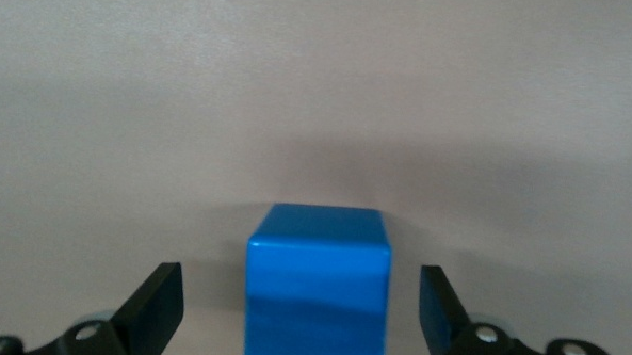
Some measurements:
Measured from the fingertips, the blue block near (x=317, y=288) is 2 centimeters away.
